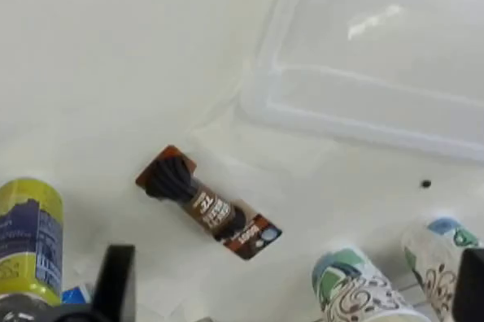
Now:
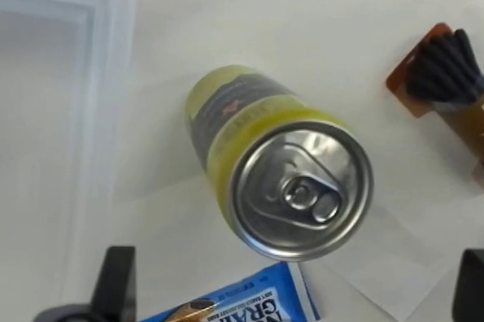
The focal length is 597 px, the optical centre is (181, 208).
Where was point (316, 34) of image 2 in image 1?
[82, 154]
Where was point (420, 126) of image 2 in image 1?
[163, 205]
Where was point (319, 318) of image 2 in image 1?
hidden
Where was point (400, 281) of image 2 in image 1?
[162, 294]
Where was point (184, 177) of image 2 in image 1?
out of view
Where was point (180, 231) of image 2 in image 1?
hidden
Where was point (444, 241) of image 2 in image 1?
[190, 270]
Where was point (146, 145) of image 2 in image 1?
out of view
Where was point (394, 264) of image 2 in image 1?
[156, 285]
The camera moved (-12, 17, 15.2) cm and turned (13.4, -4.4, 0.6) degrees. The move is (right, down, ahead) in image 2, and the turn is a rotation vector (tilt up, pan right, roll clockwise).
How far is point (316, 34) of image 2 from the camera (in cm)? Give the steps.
Same point in image 1: (82, 154)
Lens distortion: small
With the camera's turn undone = (82, 154) rotated by (-13.4, 4.4, -0.6) degrees = (128, 295)
Shift in y = 295 - 34 = 261 px
Pixels from centre = 295 - 208 = 87 px
Depth = (focal length * move down - pixels from centre * move ahead) / shift = (597 * 17 - 87 * 15.2) / 261 = (10149 - 1322.4) / 261 = 8826.6 / 261 = 33.8 cm
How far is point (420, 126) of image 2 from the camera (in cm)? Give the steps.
Same point in image 1: (163, 205)
Lens distortion: small
With the camera's turn undone = (163, 205) rotated by (-13.4, 4.4, -0.6) degrees = (210, 347)
Shift in y = 347 - 126 = 221 px
Pixels from centre = 347 - 208 = 139 px
Depth = (focal length * move down - pixels from centre * move ahead) / shift = (597 * 17 - 139 * 15.2) / 221 = (10149 - 2112.8) / 221 = 8036.2 / 221 = 36.4 cm
